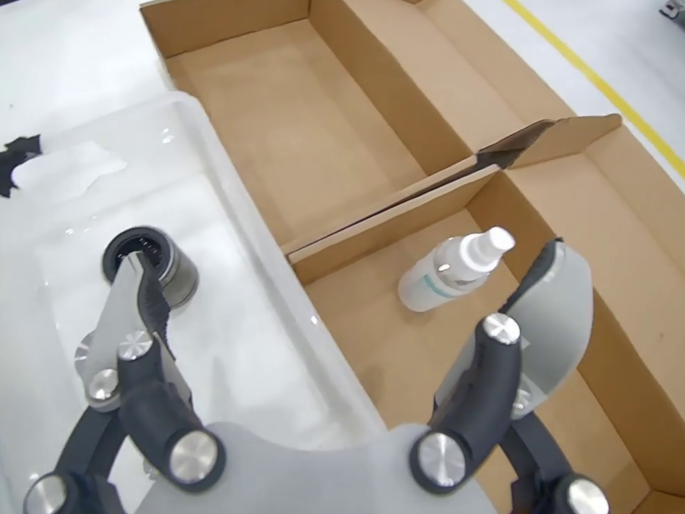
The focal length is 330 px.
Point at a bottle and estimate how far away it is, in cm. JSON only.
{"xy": [459, 265], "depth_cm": 21.0}
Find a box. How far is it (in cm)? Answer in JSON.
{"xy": [369, 113], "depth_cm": 38.6}
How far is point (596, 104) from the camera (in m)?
1.356
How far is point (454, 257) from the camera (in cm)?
21.2
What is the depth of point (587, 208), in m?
0.322
